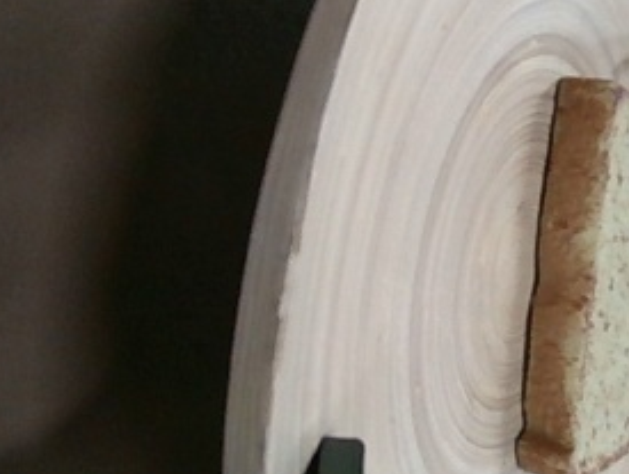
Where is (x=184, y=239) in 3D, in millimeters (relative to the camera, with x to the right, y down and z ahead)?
(-26, 0, 180)

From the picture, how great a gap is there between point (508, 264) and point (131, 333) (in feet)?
0.372

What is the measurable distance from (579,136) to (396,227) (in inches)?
3.31

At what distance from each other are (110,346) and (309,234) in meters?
0.061

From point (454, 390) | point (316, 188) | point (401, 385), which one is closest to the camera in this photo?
point (316, 188)

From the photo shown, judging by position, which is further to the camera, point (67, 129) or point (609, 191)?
point (609, 191)

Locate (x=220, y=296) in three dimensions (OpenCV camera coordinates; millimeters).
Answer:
(-20, 12, 190)

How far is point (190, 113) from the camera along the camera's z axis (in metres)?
0.178

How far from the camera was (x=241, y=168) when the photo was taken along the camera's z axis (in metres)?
0.191

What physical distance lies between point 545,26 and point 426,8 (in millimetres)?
68

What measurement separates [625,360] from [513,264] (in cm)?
4.7

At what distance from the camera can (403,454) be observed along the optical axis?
7.89 inches

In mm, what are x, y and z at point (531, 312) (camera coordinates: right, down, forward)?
(62, 21, 254)

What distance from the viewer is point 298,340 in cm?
12.8

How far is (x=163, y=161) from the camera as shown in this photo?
0.570ft

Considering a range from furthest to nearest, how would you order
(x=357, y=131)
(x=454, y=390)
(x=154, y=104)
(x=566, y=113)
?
(x=566, y=113), (x=454, y=390), (x=154, y=104), (x=357, y=131)

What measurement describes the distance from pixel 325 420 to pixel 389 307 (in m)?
0.038

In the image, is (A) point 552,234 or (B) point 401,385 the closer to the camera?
(B) point 401,385

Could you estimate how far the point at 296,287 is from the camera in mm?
124

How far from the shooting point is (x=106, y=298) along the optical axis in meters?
0.166

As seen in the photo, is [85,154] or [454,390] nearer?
[85,154]

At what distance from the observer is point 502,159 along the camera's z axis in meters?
0.230

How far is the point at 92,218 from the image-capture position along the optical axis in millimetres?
162
